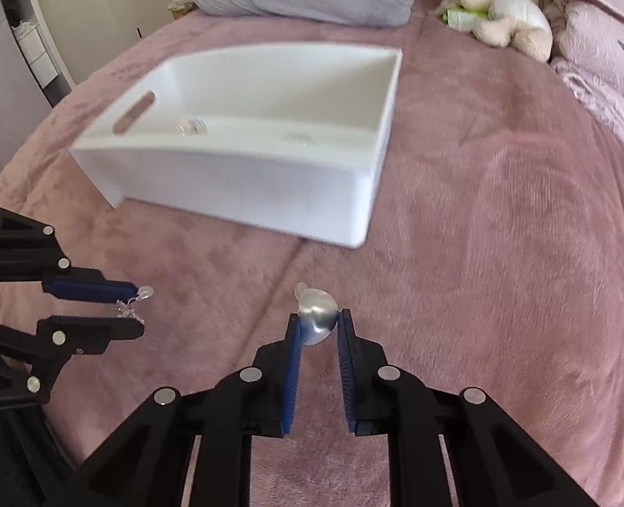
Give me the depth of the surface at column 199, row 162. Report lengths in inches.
It's roughly 6.5 in from the lens.
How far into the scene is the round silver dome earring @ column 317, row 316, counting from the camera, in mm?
Its depth is about 122 mm.
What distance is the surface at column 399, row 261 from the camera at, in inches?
I'd say 7.9 in.
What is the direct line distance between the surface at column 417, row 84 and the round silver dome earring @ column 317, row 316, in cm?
The distance is about 35.7 cm.
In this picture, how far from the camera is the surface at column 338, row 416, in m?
Looks like 0.156 m.
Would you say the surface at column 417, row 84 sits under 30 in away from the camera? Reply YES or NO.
YES
